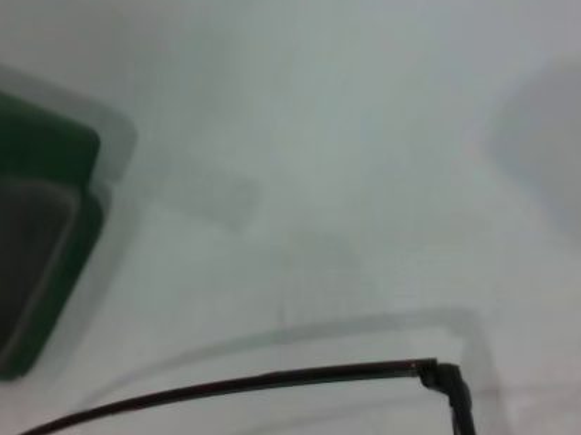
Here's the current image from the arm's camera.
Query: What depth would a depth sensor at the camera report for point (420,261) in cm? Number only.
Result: 25.0
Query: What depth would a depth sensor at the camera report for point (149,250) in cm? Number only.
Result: 26.9
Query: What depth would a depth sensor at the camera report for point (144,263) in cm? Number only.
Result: 26.9
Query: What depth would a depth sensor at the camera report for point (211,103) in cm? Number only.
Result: 27.6
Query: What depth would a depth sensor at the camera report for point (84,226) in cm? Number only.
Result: 27.3
